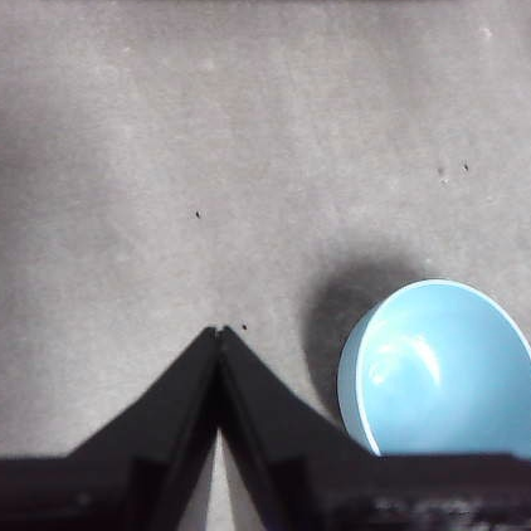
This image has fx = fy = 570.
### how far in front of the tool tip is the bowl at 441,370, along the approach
around 0.208 m

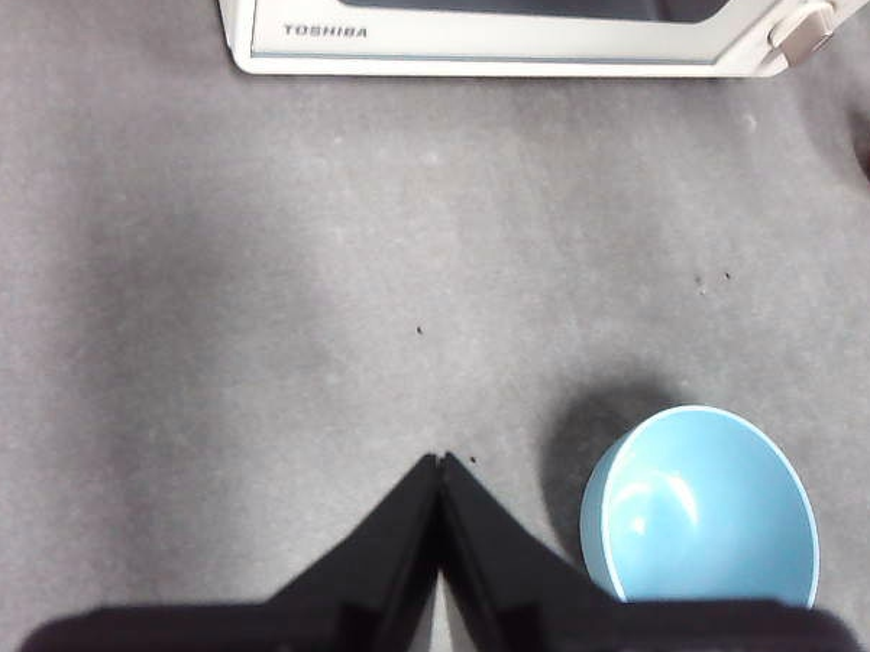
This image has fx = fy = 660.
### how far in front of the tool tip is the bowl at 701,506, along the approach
around 0.205 m

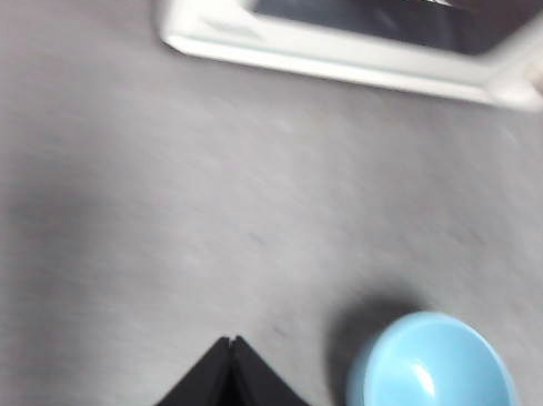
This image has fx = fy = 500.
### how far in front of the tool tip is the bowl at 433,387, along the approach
around 0.223 m

